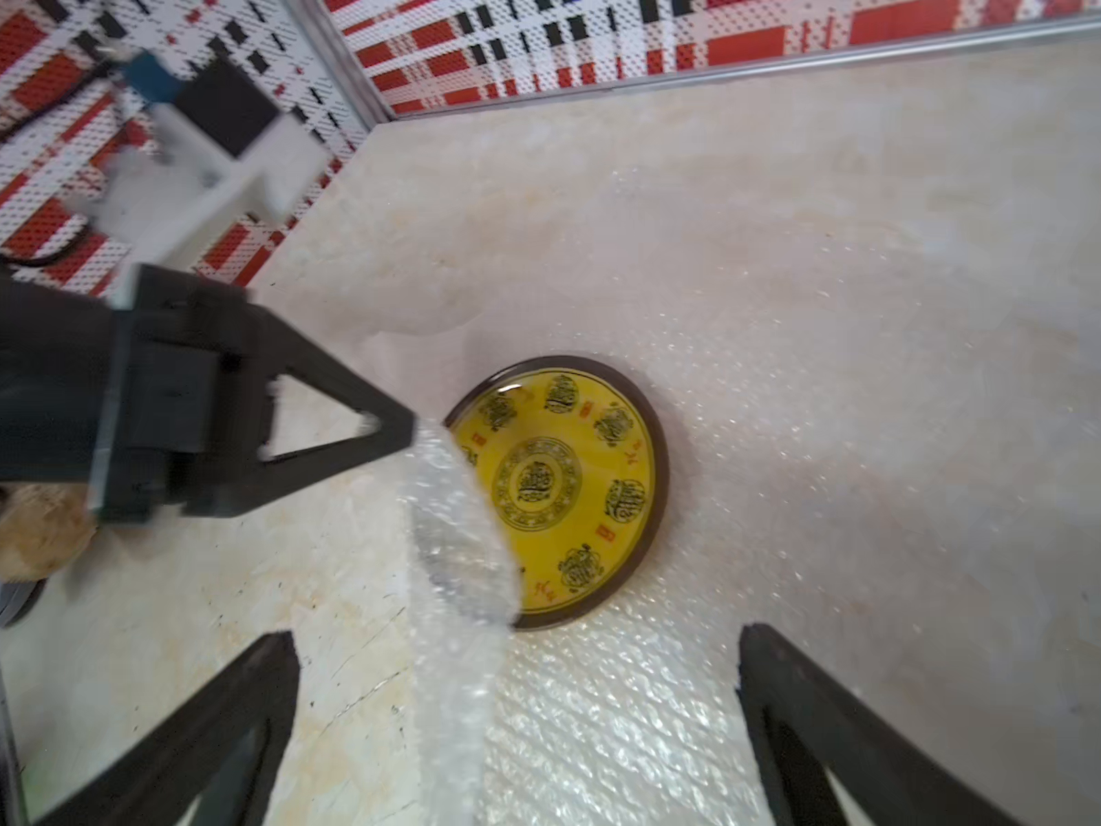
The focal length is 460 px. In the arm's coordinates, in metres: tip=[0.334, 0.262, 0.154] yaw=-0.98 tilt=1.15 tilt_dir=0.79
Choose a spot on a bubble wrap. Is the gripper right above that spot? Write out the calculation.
Bubble wrap: at (603, 721)
Going straight down, the gripper lands at: (643, 732)
Gap right in the picture ≈ -0.017 m
Gap up in the picture ≈ 0.004 m
Picture right, in the arm's axes = (cos(yaw), sin(yaw)) = (cos(-0.98), sin(-0.98)) = (0.557, -0.830)
Picture up, in the arm's axes = (-sin(yaw), cos(yaw)) = (0.830, 0.557)
Move = gap right * picture right + gap up * picture up = -0.017 * (0.557, -0.830) + 0.004 * (0.830, 0.557) = (-0.006, 0.016) m
New position = tip + move = (0.334, 0.262) + (-0.006, 0.016) = (0.328, 0.278) m
Distance to move = sqrt((-0.006)^2 + 0.016^2) = 0.017 m
Lined up (within 0.02 m)? 0.017 < 0.02, so yes
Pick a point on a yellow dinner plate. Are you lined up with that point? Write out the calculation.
Yellow dinner plate: at (566, 493)
Going straight down, the gripper lands at: (643, 732)
Gap right in the picture ≈ -0.024 m
Gap up in the picture ≈ 0.106 m
Picture right, in the arm's axes = (cos(yaw), sin(yaw)) = (cos(-0.98), sin(-0.98)) = (0.557, -0.830)
Picture up, in the arm's axes = (-sin(yaw), cos(yaw)) = (0.830, 0.557)
Move = gap right * picture right + gap up * picture up = -0.024 * (0.557, -0.830) + 0.106 * (0.830, 0.557) = (0.075, 0.079) m
New position = tip + move = (0.334, 0.262) + (0.075, 0.079) = (0.409, 0.341) m
Distance to move = sqrt(0.075^2 + 0.079^2) = 0.109 m
Lined up (within 0.02 m)? 0.109 >= 0.02, so no
